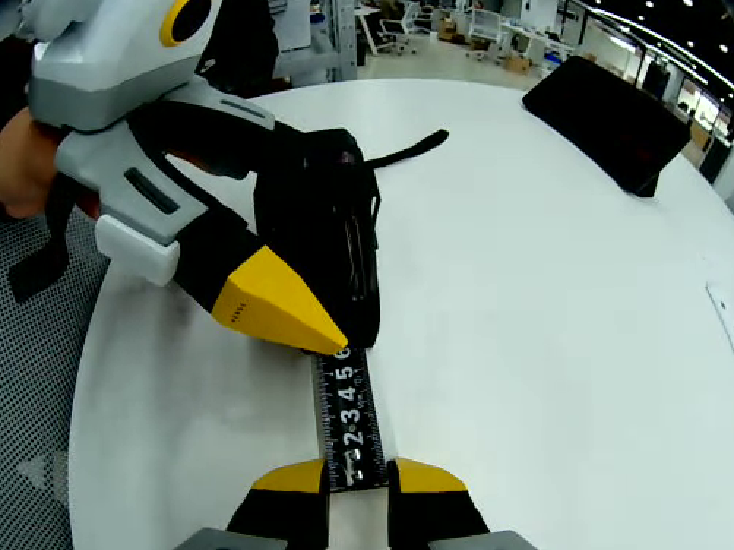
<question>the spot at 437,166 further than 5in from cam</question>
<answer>Yes.</answer>
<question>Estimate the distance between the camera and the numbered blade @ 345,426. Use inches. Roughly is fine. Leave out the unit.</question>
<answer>4</answer>
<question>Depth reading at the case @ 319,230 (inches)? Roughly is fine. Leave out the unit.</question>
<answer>5</answer>
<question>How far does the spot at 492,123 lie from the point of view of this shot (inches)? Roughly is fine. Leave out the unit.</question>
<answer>12</answer>
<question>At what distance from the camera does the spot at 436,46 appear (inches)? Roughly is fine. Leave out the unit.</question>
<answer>123</answer>
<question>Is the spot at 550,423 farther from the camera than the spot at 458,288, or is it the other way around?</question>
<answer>spot at 458,288</answer>
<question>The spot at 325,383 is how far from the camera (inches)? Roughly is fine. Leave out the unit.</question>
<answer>4</answer>
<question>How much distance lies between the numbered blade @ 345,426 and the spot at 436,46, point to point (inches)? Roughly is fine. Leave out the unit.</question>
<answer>172</answer>
